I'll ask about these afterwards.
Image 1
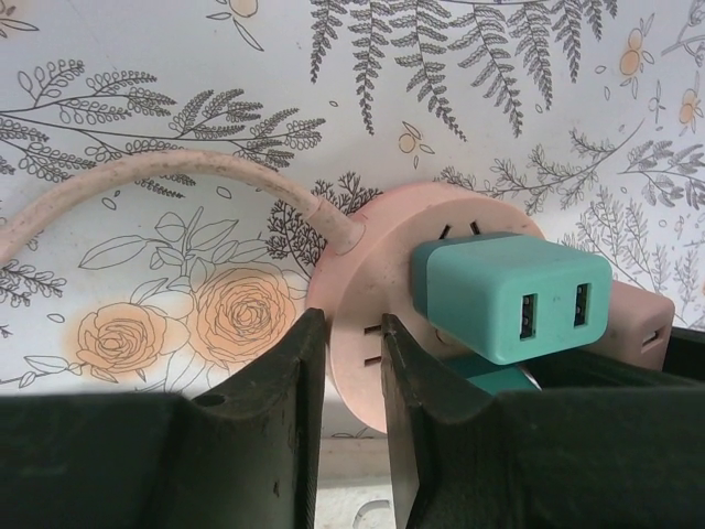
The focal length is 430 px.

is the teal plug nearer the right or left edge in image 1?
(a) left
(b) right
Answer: b
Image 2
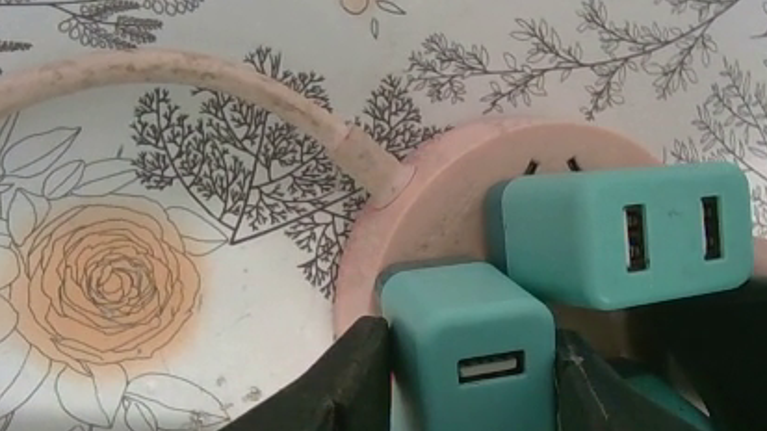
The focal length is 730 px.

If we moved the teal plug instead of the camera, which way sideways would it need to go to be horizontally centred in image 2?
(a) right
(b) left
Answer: b
